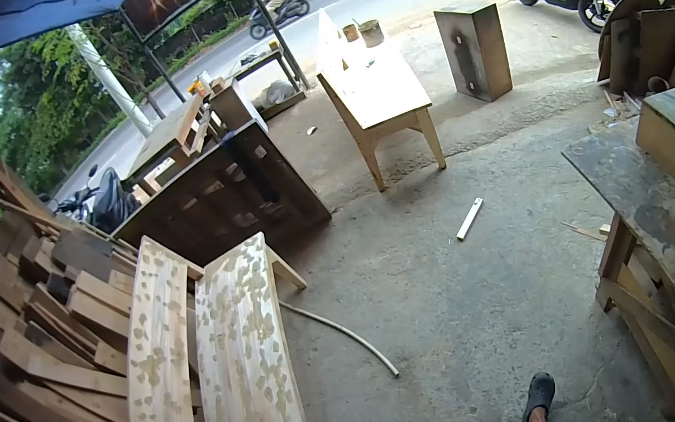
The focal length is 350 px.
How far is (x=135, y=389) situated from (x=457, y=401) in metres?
1.222

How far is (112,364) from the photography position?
1260 mm

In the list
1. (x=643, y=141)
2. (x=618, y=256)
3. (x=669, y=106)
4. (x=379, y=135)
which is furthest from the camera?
(x=379, y=135)

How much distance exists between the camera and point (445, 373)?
1291 millimetres

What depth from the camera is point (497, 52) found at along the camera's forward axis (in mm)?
2042

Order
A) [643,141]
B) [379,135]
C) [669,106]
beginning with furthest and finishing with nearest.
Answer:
[379,135] → [643,141] → [669,106]

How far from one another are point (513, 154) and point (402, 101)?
71.7cm

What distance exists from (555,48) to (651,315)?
2.814 meters

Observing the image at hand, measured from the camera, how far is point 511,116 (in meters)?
2.018

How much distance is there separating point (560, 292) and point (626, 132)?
0.824 m

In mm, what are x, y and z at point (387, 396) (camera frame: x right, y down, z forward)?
(195, 800, 1342)

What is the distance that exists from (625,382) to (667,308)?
18.32 inches

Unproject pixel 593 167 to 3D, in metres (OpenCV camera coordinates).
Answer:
(0.628, -0.126, 0.692)

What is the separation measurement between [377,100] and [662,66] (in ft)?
6.711

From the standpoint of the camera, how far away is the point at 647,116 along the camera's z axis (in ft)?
1.918

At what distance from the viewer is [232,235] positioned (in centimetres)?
210.1

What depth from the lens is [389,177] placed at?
7.036ft

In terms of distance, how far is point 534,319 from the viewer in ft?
4.092

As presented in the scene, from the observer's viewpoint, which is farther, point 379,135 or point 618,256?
point 379,135

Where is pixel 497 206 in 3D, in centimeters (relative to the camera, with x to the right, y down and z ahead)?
(82.3, -3.3, 166.6)

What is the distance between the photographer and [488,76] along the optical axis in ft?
6.914

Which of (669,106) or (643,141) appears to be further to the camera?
(643,141)
